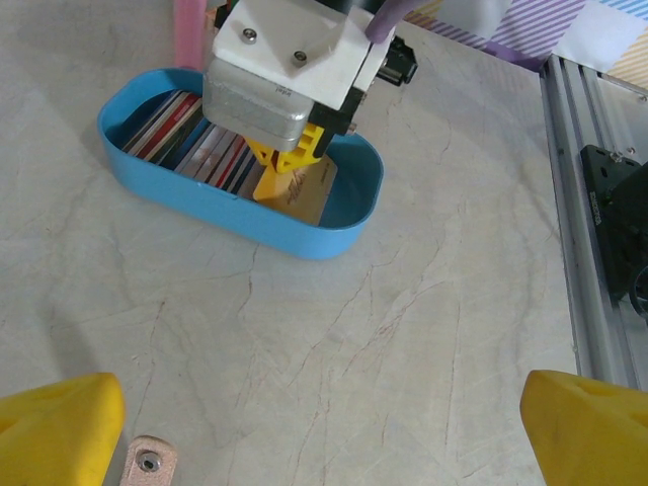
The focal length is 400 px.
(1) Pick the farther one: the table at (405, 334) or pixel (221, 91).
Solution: The table at (405, 334), it's more distant.
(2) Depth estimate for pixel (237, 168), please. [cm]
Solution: Roughly 27 cm from the viewpoint.
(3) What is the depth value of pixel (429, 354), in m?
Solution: 0.26 m.
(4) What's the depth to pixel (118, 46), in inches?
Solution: It's roughly 14 in from the lens.
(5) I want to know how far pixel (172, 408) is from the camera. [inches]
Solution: Its depth is about 8 in.
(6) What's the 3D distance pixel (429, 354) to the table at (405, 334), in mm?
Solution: Looks like 20 mm.
